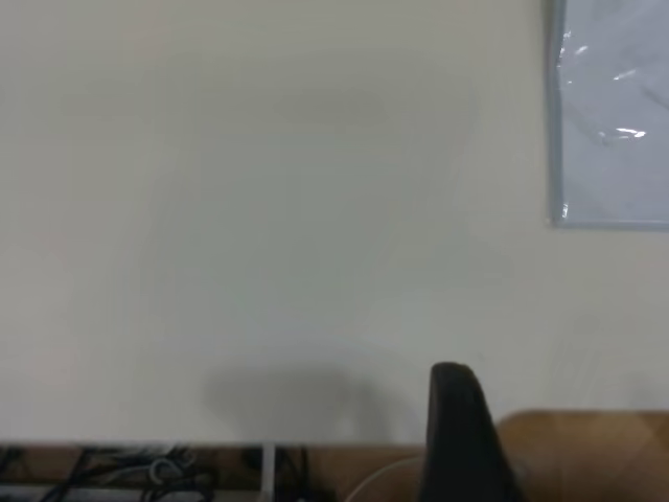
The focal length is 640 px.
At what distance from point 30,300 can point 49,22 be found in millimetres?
213

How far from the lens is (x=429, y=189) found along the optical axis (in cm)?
47.8

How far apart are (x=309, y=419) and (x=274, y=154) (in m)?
0.196

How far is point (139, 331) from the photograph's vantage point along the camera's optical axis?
0.454m

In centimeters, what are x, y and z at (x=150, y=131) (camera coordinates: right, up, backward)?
(-14.3, 9.5, -48.0)

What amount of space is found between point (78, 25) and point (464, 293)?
1.165ft

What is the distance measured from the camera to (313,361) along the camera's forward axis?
0.455 metres

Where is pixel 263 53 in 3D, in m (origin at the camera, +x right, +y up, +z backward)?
(-0.060, 0.157, -0.494)

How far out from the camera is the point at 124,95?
0.484 metres

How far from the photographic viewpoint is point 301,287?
46.3 cm

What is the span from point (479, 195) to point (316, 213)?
122 millimetres

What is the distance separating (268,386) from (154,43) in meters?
0.273

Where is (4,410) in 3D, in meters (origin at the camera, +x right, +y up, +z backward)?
(-0.231, -0.104, -0.444)

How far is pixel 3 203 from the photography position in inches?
18.41

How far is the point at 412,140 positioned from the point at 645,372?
23.7cm

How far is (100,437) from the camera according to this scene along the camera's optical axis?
0.442 meters

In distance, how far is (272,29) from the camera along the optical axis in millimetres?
497

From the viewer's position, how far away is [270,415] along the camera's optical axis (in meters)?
0.448
